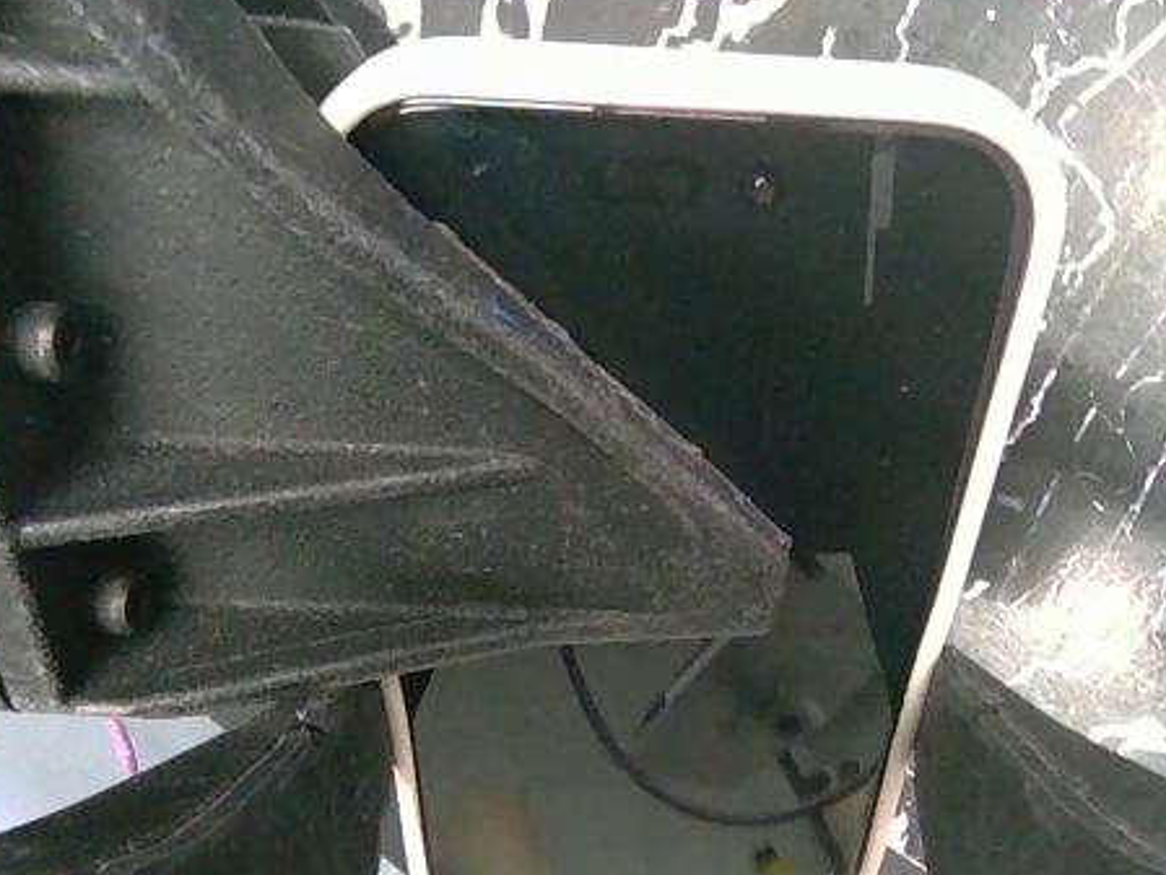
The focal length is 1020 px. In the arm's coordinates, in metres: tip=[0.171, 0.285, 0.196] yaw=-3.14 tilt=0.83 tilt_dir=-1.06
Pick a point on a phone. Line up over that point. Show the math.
Phone: pixel (801, 250)
Going straight down, the gripper lands at: (661, 670)
Error right in the picture ≈ 0.032 m
Error up in the picture ≈ 0.054 m
Picture right, in the arm's axes = (cos(yaw), sin(yaw)) = (cos(-3.14), sin(-3.14)) = (-1.000, -0.002)
Picture up, in the arm's axes = (-sin(yaw), cos(yaw)) = (0.002, -1.000)
Move = error right × picture right + error up × picture up = 0.032 × (-1.000, -0.002) + 0.054 × (0.002, -1.000) = (-0.032, -0.054) m
New position = tip + move = (0.171, 0.285) + (-0.032, -0.054) = (0.139, 0.231) m
Distance to move = √((-0.032)² + (-0.054)²) = 0.063 m
Lined up to begin with (within 0.02 m)? 0.063 ≥ 0.02, so no
